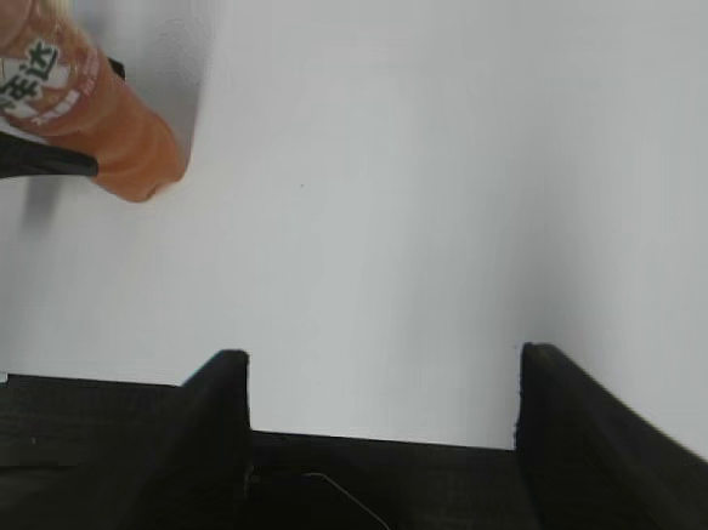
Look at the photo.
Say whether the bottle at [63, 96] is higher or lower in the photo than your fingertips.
higher
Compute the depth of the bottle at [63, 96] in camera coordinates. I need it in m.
0.294 meters
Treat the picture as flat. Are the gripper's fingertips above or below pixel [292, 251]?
below
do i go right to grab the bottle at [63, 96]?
no
